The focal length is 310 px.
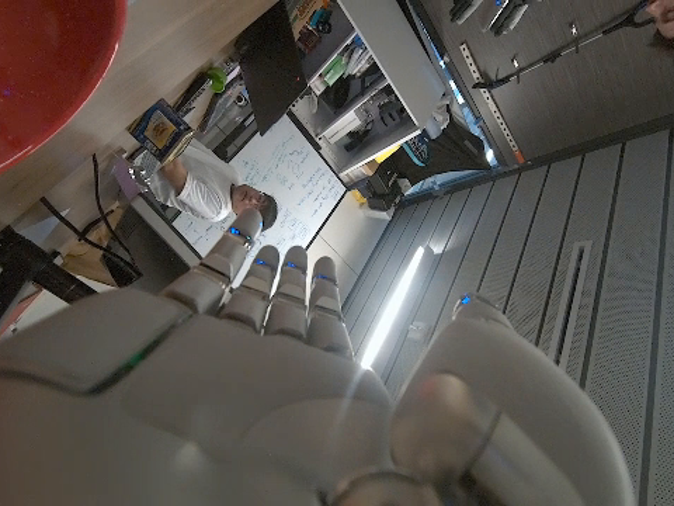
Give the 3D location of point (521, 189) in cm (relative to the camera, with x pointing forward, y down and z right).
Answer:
(173.0, -33.4, 105.0)

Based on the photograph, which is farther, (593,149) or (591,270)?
(593,149)

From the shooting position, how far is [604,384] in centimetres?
98.8

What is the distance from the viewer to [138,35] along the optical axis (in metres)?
0.34

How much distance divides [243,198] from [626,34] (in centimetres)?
168.2

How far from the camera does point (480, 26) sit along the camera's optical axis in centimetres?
143.8

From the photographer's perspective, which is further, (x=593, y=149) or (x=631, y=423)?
(x=593, y=149)

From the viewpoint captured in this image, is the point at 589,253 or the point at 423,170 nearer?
the point at 589,253

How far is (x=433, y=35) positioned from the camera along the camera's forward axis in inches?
61.32

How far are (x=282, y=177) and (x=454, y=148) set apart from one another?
996mm

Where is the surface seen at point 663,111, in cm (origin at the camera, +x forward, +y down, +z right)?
(133.5, -57.7, 144.9)

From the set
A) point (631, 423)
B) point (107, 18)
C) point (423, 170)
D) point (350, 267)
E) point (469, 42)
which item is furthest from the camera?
point (350, 267)

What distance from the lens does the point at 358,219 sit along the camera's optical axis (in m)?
2.30

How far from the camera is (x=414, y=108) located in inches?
60.86

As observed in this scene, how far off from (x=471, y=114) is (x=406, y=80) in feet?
1.52

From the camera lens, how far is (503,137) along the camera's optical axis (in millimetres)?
1724

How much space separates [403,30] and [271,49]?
1.06m

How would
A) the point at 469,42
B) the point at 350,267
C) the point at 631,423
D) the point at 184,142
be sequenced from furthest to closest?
the point at 350,267, the point at 469,42, the point at 631,423, the point at 184,142

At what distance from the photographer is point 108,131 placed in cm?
45.5

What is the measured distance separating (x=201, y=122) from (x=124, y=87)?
0.74m

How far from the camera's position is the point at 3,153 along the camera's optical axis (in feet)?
0.67

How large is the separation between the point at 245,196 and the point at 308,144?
2.319 feet

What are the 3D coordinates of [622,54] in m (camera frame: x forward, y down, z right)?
(1.272, -0.767, 1.197)
